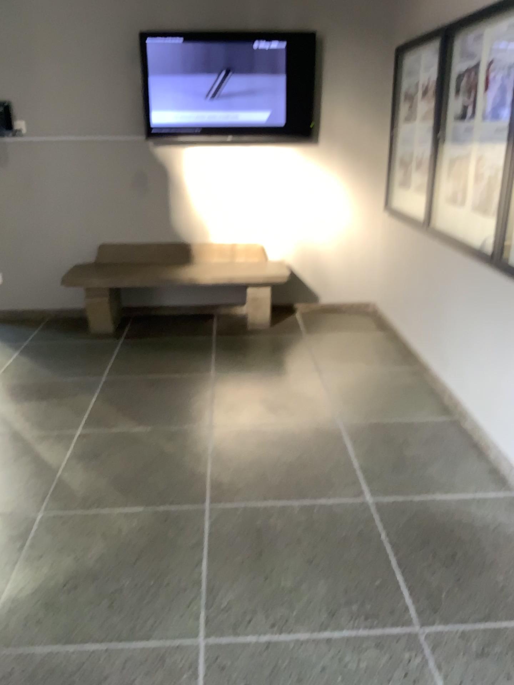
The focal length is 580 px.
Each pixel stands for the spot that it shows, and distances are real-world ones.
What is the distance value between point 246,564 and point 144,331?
2.66m

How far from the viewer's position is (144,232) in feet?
15.3

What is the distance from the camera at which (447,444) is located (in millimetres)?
2885

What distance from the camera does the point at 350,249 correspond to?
478 centimetres

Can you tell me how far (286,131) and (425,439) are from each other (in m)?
2.60

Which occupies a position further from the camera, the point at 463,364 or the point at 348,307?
the point at 348,307

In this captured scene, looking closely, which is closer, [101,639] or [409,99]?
[101,639]

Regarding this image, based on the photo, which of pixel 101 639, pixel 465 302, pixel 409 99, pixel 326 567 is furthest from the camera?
pixel 409 99

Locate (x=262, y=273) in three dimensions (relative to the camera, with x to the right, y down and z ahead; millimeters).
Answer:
(33, -519, 4422)

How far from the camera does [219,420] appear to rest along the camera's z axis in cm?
315

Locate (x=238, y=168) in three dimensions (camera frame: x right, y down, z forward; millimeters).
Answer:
(-156, -1351, 4527)

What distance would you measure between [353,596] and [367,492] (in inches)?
23.9

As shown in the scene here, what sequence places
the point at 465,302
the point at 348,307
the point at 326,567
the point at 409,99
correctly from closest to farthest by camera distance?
the point at 326,567 → the point at 465,302 → the point at 409,99 → the point at 348,307

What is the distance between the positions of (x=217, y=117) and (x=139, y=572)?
3.35 m

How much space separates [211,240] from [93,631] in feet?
11.0

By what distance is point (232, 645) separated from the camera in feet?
5.87

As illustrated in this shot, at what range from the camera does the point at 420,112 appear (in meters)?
3.52

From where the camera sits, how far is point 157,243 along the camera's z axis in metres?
4.68

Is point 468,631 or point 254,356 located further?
point 254,356

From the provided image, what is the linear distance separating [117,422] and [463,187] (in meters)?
2.22

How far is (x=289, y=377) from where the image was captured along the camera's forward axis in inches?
144

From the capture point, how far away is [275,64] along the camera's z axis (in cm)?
420

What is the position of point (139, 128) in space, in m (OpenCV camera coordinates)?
(-0.90, -1.61, 4.38)
